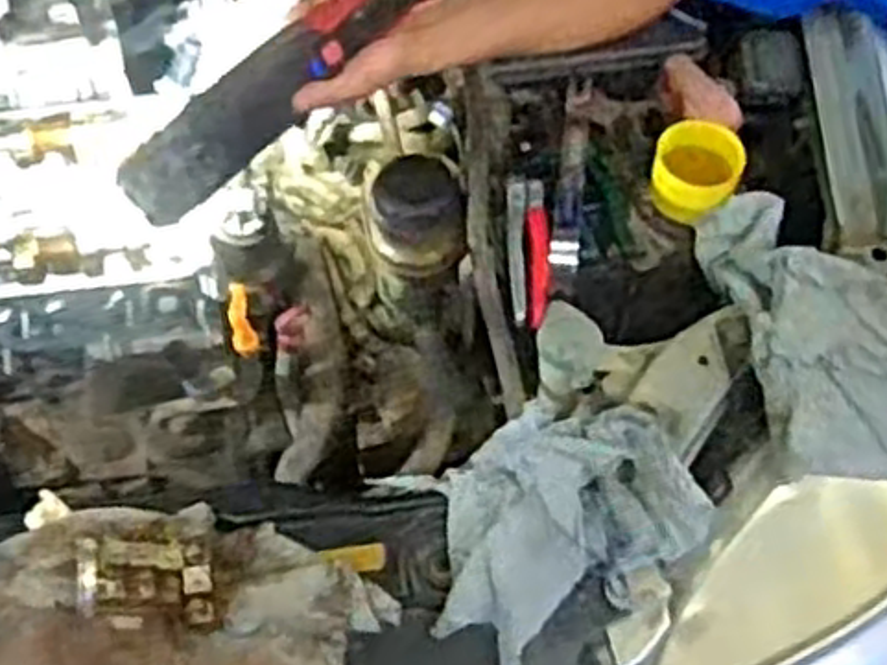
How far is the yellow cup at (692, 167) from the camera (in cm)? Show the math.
Edge pixels: (692, 119), (692, 228)
True size ≈ 9.1 cm
Size in pixels = 228 − 119 = 109 px
Focal length ≈ 1180 px
Depth = focal length × true size ÷ size in pixels = 1180 × 9.1 ÷ 109 = 98.5 cm
